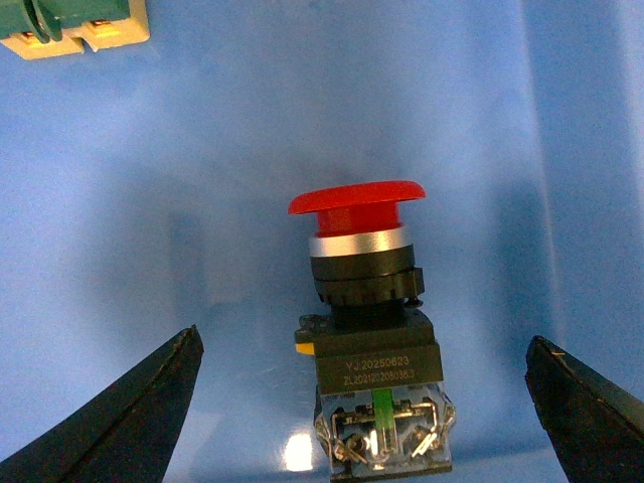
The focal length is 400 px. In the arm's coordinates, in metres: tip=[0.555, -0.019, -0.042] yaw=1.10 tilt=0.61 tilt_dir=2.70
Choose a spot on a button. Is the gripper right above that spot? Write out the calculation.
Button: pixel (366, 331)
Where the gripper would land: (356, 332)
Error right in the image ~ 0.003 m
Error up in the image ~ 0.000 m
Image right, in the arm's axes = (cos(yaw), sin(yaw)) = (cos(1.10), sin(1.10)) = (0.454, 0.891)
Image up, in the arm's axes = (-sin(yaw), cos(yaw)) = (-0.891, 0.454)
Move = error right * image right + error up * image up = 0.003 * (0.454, 0.891) + 0.000 * (-0.891, 0.454) = (0.001, 0.003) m
Goal = tip + move = (0.555, -0.019) + (0.001, 0.003) = (0.556, -0.016) m
Distance to move = sqrt(0.001**2 + 0.003**2) = 0.003 m
Lined up (within 0.02 m)? 0.003 < 0.02, so yes
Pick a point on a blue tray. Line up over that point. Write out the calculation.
Blue tray: pixel (151, 202)
Where the gripper would land: (356, 332)
Error right in the image ~ -0.067 m
Error up in the image ~ 0.038 m
Image right, in the arm's axes = (cos(yaw), sin(yaw)) = (cos(1.10), sin(1.10)) = (0.454, 0.891)
Image up, in the arm's axes = (-sin(yaw), cos(yaw)) = (-0.891, 0.454)
Move = error right * image right + error up * image up = -0.067 * (0.454, 0.891) + 0.038 * (-0.891, 0.454) = (-0.064, -0.042) m
Goal = tip + move = (0.555, -0.019) + (-0.064, -0.042) = (0.491, -0.061) m
Distance to move = sqrt((-0.064)**2 + (-0.042)**2) = 0.077 m
Lined up before moving (within 0.02 m)? 0.077 >= 0.02, so no
